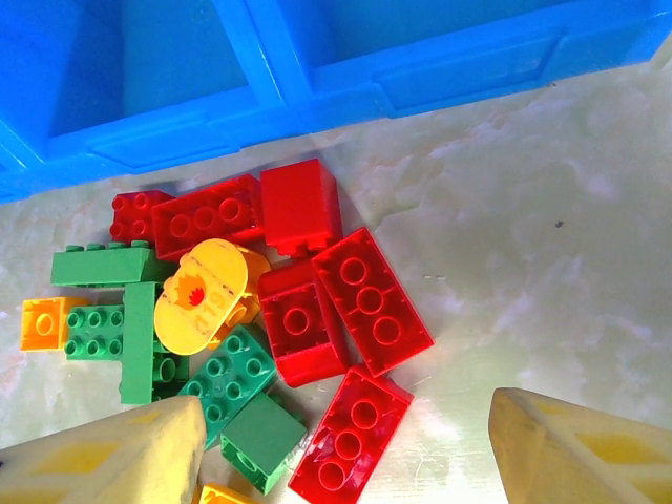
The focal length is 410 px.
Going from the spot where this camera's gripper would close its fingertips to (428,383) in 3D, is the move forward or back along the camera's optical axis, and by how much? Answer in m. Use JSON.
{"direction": "forward", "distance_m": 0.108}

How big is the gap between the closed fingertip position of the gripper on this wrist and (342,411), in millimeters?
106

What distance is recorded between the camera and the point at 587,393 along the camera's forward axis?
0.18m

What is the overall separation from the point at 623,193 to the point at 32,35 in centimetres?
31.4

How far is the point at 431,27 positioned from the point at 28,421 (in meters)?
0.35

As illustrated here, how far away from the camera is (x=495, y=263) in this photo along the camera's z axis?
20.0cm

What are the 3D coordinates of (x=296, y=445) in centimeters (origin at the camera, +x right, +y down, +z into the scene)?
(-2.1, 9.5, 20.0)

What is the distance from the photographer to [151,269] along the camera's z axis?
0.23 m

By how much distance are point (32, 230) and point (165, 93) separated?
139 mm

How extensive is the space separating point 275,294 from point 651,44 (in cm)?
19.2

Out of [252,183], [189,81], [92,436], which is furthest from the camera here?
[189,81]

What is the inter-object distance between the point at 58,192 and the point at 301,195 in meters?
0.20

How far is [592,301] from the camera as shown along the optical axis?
18.6 cm

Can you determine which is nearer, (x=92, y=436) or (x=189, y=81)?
(x=92, y=436)

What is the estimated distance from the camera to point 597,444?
70 millimetres

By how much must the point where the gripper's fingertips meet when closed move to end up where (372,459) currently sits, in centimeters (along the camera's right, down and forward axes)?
(1.3, 5.7, 9.1)

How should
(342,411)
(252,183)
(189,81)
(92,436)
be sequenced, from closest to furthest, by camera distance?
1. (92,436)
2. (342,411)
3. (252,183)
4. (189,81)

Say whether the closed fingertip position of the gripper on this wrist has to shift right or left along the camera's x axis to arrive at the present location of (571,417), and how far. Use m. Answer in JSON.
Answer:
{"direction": "right", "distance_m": 0.041}

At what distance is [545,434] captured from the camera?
0.07 meters

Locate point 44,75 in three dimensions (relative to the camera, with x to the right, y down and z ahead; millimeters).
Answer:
(-163, -98, 224)

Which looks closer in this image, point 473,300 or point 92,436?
point 92,436

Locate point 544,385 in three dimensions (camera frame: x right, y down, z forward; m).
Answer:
(0.094, 0.061, 0.186)

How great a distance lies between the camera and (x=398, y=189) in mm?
219

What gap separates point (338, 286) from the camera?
202 mm

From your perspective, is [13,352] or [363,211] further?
[13,352]

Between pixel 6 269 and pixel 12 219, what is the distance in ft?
0.12

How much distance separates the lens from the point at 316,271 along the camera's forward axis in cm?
20.1
